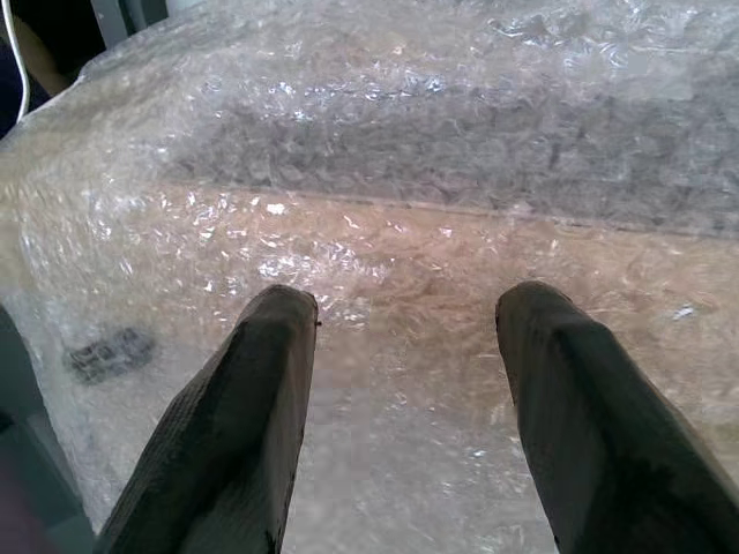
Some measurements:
### How far away from the viewer does pixel x=484, y=506 sit (m)?
0.127 m

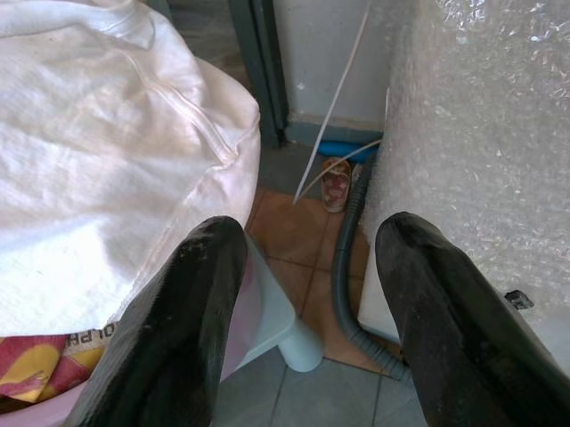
### How far away from the viewer does pixel x=514, y=236 sit (m)?
0.246 m

